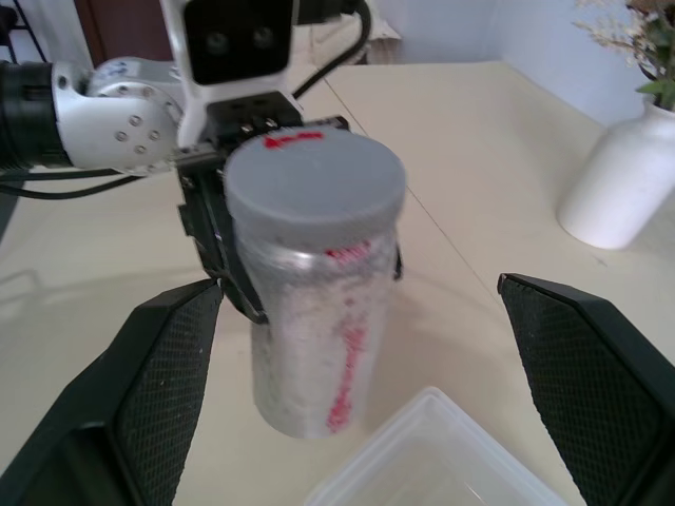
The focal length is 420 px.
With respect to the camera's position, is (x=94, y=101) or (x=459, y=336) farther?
(x=459, y=336)

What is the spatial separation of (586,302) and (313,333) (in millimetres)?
70

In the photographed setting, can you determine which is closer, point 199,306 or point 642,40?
point 199,306

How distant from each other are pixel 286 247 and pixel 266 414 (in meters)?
0.09

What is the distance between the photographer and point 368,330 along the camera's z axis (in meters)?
0.13

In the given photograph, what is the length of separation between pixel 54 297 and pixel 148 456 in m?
0.33

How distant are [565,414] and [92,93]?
0.24 m

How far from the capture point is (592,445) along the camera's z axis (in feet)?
0.22

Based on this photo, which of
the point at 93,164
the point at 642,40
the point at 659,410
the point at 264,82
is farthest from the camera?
the point at 642,40

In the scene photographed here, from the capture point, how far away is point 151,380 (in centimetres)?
6.4

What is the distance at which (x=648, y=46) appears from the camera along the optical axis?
0.33m

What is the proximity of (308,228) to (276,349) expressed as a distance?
5.1 centimetres

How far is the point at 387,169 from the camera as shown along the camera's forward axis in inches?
4.35

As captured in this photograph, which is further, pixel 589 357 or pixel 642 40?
pixel 642 40

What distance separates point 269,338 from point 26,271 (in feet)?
1.02

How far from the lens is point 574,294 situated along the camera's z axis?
3.12 inches

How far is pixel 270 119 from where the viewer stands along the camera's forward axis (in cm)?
16.6

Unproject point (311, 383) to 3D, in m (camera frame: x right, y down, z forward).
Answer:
(-0.007, 0.044, 0.136)

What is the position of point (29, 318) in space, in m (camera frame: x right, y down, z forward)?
(-0.228, 0.054, 0.310)

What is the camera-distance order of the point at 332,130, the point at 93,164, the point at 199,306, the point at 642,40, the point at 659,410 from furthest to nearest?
the point at 642,40 → the point at 93,164 → the point at 332,130 → the point at 199,306 → the point at 659,410

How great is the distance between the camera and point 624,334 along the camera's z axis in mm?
68

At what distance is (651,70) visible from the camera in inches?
14.60

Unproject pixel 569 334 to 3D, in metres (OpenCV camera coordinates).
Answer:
(0.043, 0.016, 0.075)
